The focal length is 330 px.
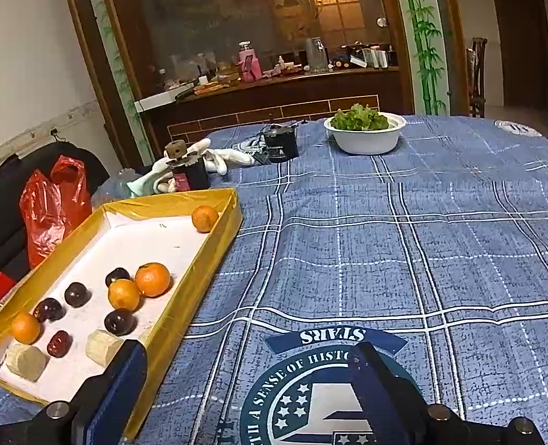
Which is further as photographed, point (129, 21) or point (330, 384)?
point (129, 21)

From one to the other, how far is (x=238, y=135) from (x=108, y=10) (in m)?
1.167

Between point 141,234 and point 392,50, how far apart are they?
1.189 m

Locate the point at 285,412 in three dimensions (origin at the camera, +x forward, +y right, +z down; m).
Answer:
(0.179, 0.009, 0.119)

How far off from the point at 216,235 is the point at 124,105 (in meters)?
1.638

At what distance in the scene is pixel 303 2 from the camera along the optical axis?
117.8 cm

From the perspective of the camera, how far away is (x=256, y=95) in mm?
1274

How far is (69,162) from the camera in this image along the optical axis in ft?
2.647

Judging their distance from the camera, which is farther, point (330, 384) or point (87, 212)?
point (87, 212)

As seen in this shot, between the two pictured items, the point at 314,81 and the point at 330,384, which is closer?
the point at 330,384

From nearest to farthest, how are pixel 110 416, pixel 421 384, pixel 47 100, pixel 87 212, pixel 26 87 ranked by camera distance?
pixel 110 416, pixel 421 384, pixel 87 212, pixel 26 87, pixel 47 100

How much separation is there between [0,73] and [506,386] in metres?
1.921

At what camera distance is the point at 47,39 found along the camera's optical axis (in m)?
1.275

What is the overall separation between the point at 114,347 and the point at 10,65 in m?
1.724

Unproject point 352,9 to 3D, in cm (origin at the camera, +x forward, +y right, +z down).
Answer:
(114.7, 35.2, -92.3)

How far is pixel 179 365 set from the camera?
0.228 metres

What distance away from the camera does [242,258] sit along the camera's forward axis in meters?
0.342

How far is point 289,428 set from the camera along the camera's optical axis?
168 millimetres

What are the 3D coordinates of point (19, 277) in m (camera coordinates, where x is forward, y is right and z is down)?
(0.866, -0.893, 0.169)

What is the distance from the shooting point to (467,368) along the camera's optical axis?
177mm

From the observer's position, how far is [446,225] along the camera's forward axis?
0.327 meters

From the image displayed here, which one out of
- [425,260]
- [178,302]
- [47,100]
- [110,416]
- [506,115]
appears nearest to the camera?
[110,416]

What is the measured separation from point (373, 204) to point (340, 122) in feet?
0.737
